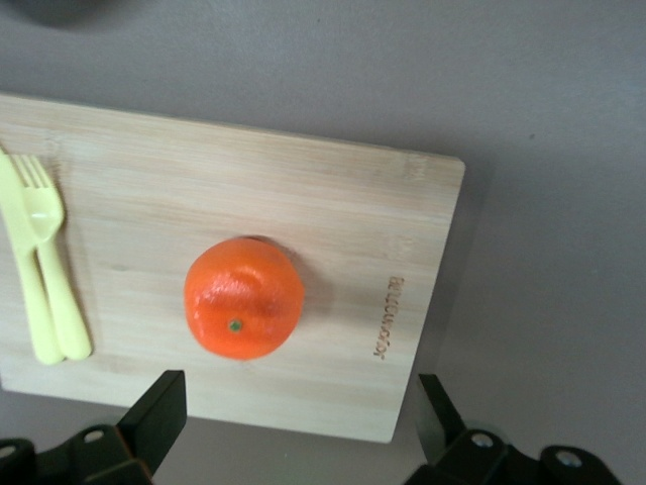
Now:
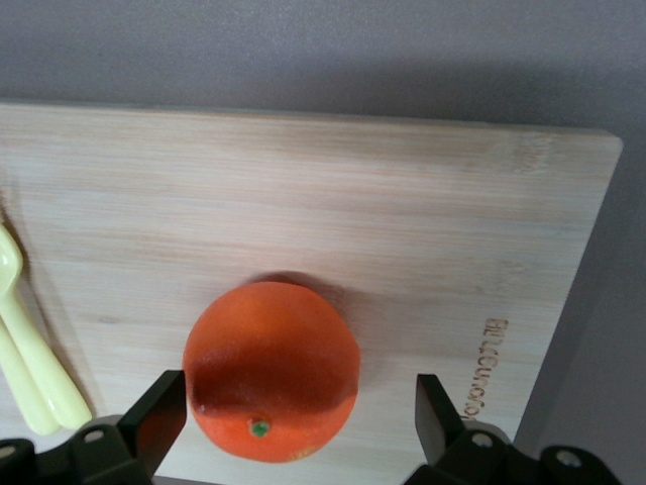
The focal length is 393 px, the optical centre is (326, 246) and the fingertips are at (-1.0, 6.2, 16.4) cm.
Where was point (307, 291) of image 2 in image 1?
[271, 246]
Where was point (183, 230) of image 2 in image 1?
[188, 202]
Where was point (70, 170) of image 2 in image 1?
[113, 153]
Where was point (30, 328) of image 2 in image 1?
[59, 270]
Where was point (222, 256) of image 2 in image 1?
[214, 222]
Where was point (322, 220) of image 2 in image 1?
[285, 201]
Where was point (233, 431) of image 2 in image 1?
[217, 327]
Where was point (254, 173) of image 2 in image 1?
[243, 166]
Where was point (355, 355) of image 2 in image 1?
[301, 289]
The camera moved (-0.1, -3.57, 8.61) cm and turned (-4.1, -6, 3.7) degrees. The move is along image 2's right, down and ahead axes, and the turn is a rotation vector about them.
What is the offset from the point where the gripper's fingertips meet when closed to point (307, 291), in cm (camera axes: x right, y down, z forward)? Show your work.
Same point in image 1: (271, 246)
Lens distortion: small
Without the rotation = (271, 246) rotated by (4.1, 6, -3.7) degrees = (312, 220)
Parallax in y = 220 − 291 = -71 px
Pixels from centre = 220 − 246 = -26 px
Depth = (focal length × move down − pixels from centre × move ahead) / parallax = (393 × (-3.57) − (-26) × 8.61) / (-71) = (-1403.01 − (-223.86)) / (-71) = -1179.15 / (-71) = 16.6 cm
Right of the camera = (x − centre x) × depth / focal length = (307 − 326) × 16.6 / 393 = -0.8 cm
Down from the camera = (y − centre y) × depth / focal length = (291 − 246) × 16.6 / 393 = 1.9 cm
From the fingertips = (right, down, depth) − fingertips = (-0.8, 1.9, 16.6) − (-1.0, 6.2, 16.4) = (0.2, -4.3, 0.2) cm
Is that point where the fingertips would close? no
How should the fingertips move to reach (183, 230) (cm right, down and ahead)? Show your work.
Same point in image 1: (188, 202)
Lens distortion: small
Without the rotation = (188, 202) rotated by (4.1, 6, -3.7) degrees = (228, 183)
Parallax in y = 183 − 230 = -47 px
Pixels from centre = 183 − 246 = -63 px
Depth = (focal length × move down − pixels from centre × move ahead) / parallax = (393 × (-3.57) − (-63) × 8.61) / (-47) = (-1403.01 − (-542.43)) / (-47) = -860.58 / (-47) = 18.3 cm
Right of the camera = (x − centre x) × depth / focal length = (183 − 326) × 18.3 / 393 = -6.7 cm
Down from the camera = (y − centre y) × depth / focal length = (230 − 246) × 18.3 / 393 = -0.7 cm
From the fingertips = (right, down, depth) − fingertips = (-6.7, -0.7, 18.3) − (-1.0, 6.2, 16.4) = (-5.7, -6.9, 1.9) cm
Is that point where the fingertips would close? no
